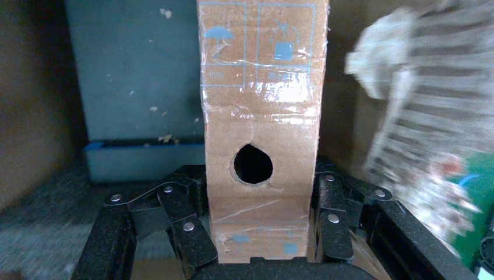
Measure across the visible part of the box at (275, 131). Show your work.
Physical size: about 4.8 cm
Edges: (205, 131), (318, 131)
Size in pixels = 318 - 205 = 113 px
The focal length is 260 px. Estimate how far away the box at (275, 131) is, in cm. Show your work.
Depth = focal length * physical size / size in pixels = 260 * 4.8 / 113 = 11.0 cm
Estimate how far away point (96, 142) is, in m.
0.252
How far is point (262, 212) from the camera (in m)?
0.120
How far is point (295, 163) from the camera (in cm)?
11.2
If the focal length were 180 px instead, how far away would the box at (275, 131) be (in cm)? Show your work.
Depth = focal length * physical size / size in pixels = 180 * 4.8 / 113 = 7.6 cm
